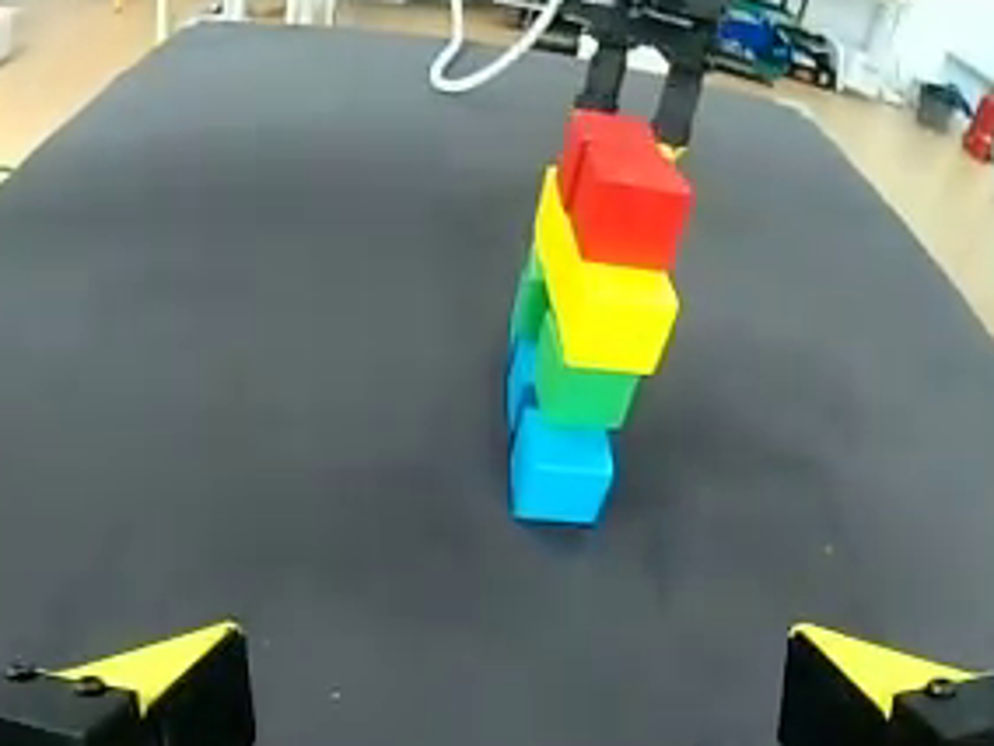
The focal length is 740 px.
The range from the camera to the green cube at (x=572, y=394) is 0.251 m.
The width across the blue cube at (x=565, y=464) works out to 0.035 m.
The distance separating the red cube at (x=635, y=194) and the green cube at (x=572, y=394) is roughly 0.070 m.
From the lens, the yellow cube at (x=617, y=313) is about 0.231 m away.
